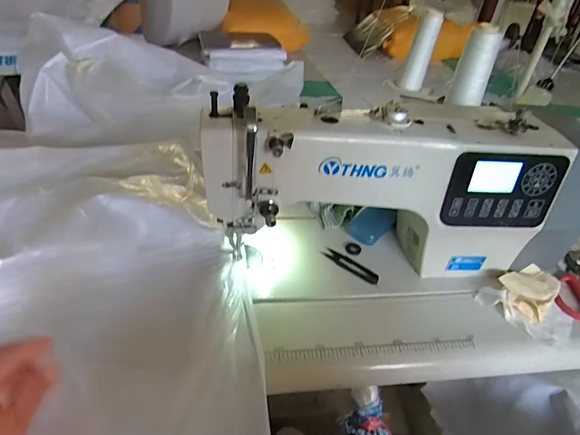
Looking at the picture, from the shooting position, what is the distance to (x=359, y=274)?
2.022ft

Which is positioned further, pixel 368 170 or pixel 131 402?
pixel 368 170

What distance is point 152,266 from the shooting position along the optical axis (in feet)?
1.886

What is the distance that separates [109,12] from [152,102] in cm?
160.4

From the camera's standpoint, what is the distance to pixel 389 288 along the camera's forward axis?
59.7cm

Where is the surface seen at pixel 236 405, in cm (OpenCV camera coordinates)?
(-5.9, 20.5, 44.2)

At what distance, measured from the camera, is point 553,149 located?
19.90 inches

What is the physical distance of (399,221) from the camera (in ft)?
2.178

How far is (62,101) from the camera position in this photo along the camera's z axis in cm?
148.4

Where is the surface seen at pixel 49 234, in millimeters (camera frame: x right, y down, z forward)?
(-308, 22, 526)

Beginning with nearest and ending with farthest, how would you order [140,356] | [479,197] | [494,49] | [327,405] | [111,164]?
1. [140,356]
2. [479,197]
3. [111,164]
4. [494,49]
5. [327,405]

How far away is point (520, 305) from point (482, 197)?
0.174 metres

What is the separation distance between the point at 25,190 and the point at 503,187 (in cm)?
69.3

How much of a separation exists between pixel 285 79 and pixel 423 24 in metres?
1.381

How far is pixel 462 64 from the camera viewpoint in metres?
0.868

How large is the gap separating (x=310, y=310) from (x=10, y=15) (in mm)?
2310

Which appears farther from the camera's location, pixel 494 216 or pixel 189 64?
pixel 189 64

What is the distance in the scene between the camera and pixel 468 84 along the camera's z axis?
87.9 centimetres

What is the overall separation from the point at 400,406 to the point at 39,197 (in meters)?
1.096

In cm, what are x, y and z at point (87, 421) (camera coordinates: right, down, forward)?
(-20.8, 20.9, 41.6)

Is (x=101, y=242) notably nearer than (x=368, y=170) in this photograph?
No

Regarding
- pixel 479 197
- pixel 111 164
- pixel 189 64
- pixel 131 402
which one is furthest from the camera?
pixel 189 64

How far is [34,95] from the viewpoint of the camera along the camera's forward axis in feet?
4.751
